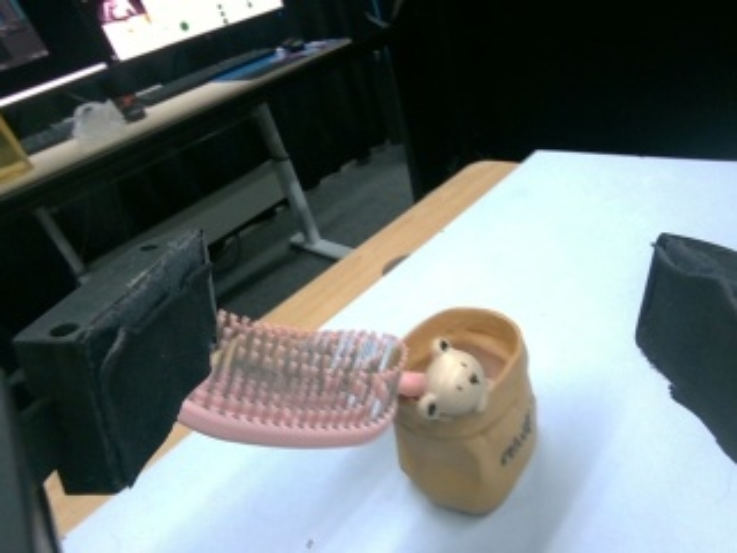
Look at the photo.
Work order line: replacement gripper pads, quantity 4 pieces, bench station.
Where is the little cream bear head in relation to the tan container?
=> The bear head is at the opening of the tan container, partly inside its rim.
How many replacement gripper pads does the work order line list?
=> The work order line lists 4 pieces.
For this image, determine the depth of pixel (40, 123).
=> 135.9 cm
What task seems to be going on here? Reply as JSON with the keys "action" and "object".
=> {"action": "picking up or placing", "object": "pink hairbrush"}
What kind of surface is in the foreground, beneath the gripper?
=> A white tabletop with a wooden edge
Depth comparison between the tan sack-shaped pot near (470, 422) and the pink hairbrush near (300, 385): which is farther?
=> The tan sack-shaped pot
